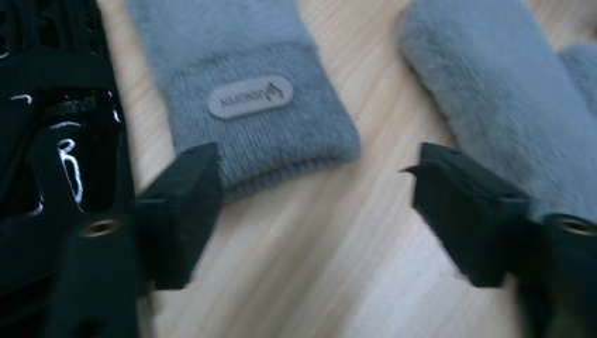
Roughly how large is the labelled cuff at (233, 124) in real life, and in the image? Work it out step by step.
Real size ≈ 8.1 cm
Edges: (174, 145), (334, 91)
Apparent size = sqrt((334 - 174)^2 + (145 - 91)^2) = 169 px
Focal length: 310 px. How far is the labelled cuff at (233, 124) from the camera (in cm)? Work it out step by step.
Depth = focal length * real size / apparent size = 310 * 8.1 / 169 = 14.9 cm
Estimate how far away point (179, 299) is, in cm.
13.2
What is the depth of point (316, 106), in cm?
14.5
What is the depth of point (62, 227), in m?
0.131
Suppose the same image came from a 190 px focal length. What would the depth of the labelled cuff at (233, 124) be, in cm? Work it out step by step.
Depth = focal length * real size / apparent size = 190 * 8.1 / 169 = 9.1 cm
